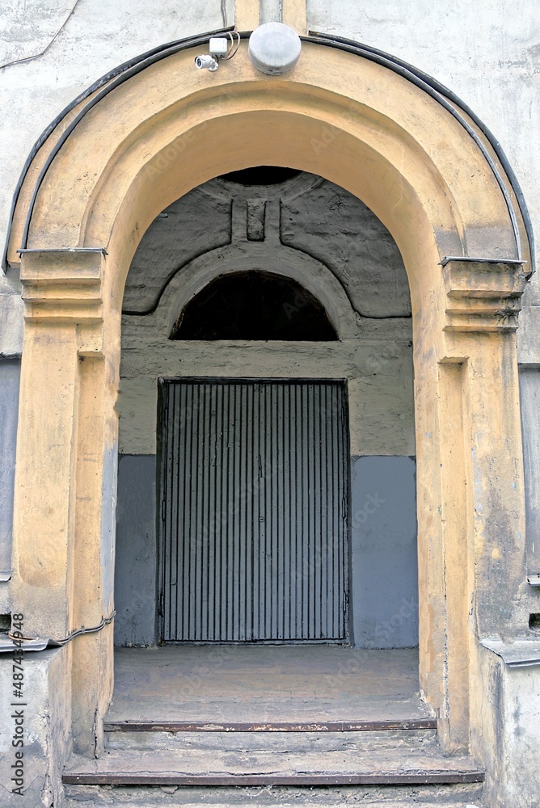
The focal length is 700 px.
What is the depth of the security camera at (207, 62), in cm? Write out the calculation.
Opposite edges: (194, 63), (218, 63)
Actual size ≈ 14.7 cm
Size in the image = 218 − 194 = 24 px
Distance = focal length × actual size ÷ size in the image = 700 × 14.7 ÷ 24 = 428.8 cm
